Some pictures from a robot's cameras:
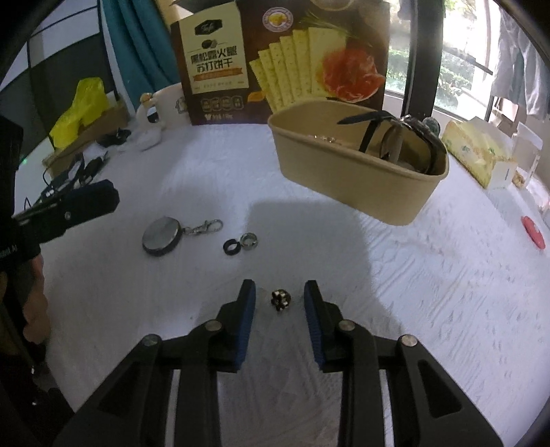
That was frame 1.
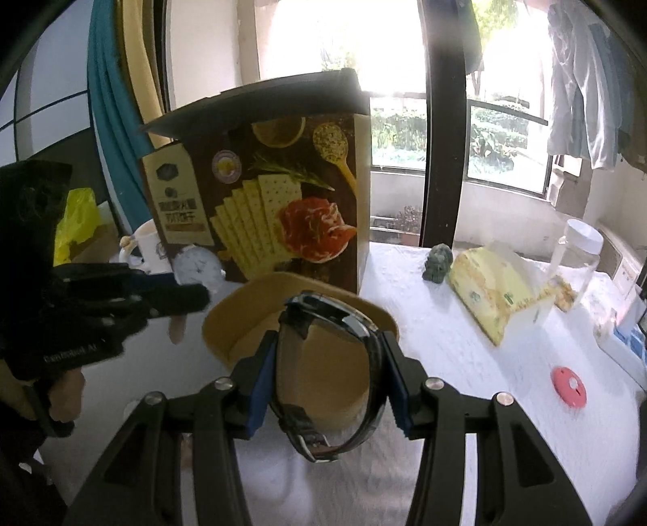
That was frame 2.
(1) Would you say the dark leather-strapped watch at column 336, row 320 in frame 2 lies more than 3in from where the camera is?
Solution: Yep.
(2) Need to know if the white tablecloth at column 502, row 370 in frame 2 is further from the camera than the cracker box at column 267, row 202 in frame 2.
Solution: Nope.
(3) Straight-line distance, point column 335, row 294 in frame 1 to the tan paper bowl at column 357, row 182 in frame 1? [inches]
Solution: 3.3in.
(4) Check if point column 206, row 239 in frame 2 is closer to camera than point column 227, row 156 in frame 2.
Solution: Nope.
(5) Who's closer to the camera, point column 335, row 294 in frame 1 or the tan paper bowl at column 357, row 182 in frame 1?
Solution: Point column 335, row 294 in frame 1.
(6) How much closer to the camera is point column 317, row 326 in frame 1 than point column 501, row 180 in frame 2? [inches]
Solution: 57.4in.
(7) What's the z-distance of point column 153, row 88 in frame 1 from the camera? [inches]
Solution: 17.7in.
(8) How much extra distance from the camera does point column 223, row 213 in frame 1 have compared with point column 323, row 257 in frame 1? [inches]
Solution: 1.4in.
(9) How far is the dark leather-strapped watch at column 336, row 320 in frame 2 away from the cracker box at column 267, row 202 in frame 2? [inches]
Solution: 7.4in.
